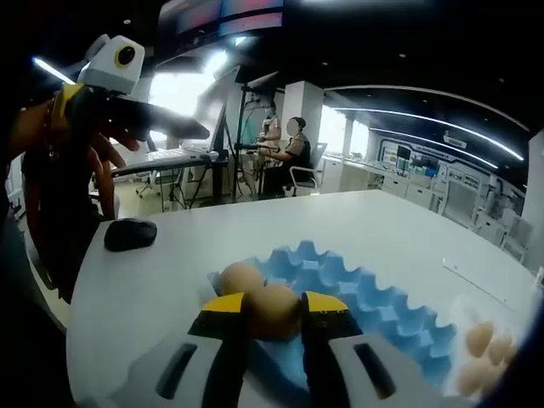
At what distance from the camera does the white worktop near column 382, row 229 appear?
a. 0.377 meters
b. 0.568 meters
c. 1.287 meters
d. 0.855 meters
a.

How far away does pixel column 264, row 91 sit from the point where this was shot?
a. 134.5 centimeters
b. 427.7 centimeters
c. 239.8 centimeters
a.

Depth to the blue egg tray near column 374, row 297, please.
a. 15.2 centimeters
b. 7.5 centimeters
a.

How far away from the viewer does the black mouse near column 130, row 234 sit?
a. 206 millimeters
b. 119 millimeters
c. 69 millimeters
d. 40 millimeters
a.

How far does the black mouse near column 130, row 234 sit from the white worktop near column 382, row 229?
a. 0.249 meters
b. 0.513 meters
b.

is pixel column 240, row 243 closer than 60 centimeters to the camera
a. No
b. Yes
b.

